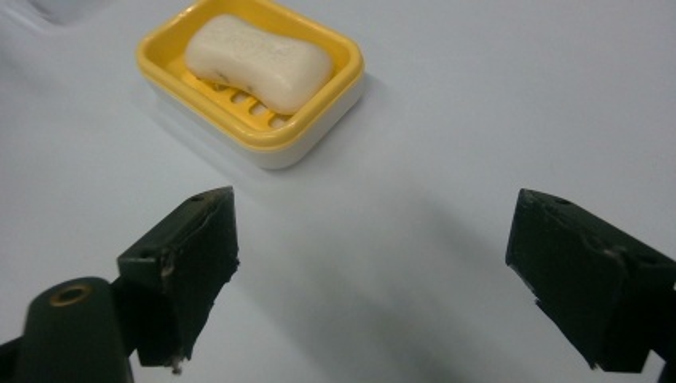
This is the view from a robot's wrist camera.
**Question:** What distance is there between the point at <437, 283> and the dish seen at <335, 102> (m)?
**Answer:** About 0.113 m

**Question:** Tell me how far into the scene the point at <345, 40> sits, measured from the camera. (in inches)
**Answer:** About 8.4 in

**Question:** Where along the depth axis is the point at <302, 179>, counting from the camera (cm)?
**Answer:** About 21.1 cm

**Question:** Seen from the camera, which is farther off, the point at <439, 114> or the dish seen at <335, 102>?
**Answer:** The point at <439, 114>

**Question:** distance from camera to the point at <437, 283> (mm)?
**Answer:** About 179 mm

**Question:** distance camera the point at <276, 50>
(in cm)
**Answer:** About 20.1 cm

